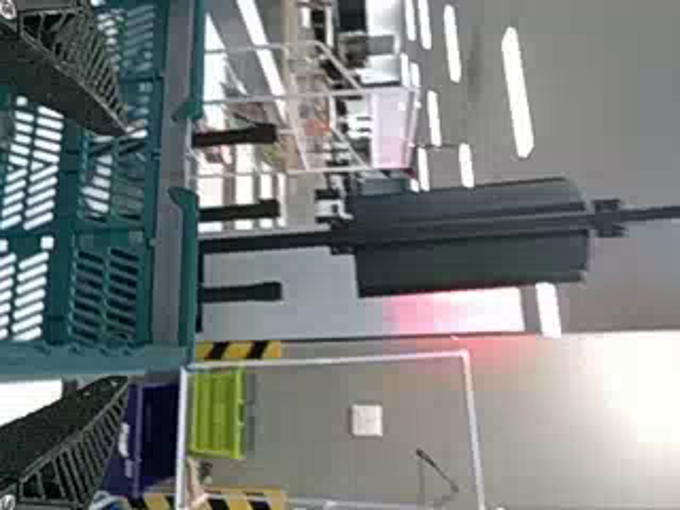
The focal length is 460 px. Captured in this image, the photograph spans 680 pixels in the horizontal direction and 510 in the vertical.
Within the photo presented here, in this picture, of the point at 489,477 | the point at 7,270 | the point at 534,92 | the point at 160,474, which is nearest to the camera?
the point at 7,270

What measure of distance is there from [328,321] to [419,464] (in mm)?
706

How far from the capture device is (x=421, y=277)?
1.46 m

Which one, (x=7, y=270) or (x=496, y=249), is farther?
(x=496, y=249)

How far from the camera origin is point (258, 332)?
7.080 feet

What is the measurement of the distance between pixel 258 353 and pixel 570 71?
3052mm

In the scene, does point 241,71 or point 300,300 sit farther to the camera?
point 241,71

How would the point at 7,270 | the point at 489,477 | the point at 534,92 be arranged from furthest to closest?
the point at 534,92
the point at 489,477
the point at 7,270

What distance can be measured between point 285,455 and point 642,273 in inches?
82.93

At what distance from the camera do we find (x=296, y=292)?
220.0cm

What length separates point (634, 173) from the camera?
2.67 m

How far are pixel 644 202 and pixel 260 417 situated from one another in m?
2.30

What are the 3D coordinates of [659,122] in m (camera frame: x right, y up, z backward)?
(1.655, 0.690, -2.474)

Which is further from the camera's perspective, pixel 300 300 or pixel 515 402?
pixel 300 300

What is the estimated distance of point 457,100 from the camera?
6153 millimetres

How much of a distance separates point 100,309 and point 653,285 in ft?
9.07

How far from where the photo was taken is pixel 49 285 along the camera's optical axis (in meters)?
0.45

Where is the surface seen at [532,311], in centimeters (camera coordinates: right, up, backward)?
(143.4, -42.2, -353.9)

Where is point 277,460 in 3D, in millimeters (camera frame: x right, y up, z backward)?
(-273, -886, -1978)

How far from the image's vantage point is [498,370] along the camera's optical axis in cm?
198.2

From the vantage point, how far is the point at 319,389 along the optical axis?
79.98 inches

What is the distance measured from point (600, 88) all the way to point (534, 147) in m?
0.99

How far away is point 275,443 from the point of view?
2.00 metres
